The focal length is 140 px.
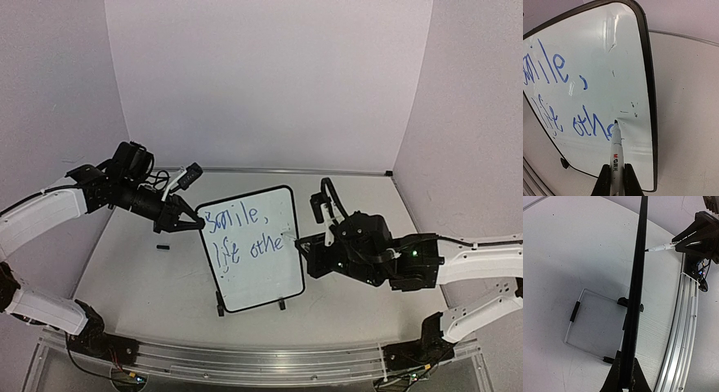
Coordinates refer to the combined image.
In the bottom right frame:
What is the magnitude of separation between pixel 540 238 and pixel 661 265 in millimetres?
447

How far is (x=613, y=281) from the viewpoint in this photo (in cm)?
41.0

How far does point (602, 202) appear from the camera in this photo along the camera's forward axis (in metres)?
0.599

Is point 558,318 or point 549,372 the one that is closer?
point 549,372

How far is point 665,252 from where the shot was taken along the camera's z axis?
55.9 cm

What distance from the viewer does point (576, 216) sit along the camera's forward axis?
49.3 cm

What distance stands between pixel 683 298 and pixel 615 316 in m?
0.258

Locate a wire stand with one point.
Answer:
[593, 330]

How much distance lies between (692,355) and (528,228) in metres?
0.704

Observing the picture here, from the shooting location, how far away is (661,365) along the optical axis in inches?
13.30

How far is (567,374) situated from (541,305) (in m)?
0.174

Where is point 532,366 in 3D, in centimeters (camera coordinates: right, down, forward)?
(-19.7, 16.2, 24.3)

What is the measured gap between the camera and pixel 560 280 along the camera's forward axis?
0.357m

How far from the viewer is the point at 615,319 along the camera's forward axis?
359mm

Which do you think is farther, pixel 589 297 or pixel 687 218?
pixel 687 218

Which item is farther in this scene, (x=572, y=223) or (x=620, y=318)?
(x=572, y=223)

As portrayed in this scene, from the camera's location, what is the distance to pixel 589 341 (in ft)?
1.028

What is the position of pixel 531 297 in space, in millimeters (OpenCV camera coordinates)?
(-228, 9, 311)
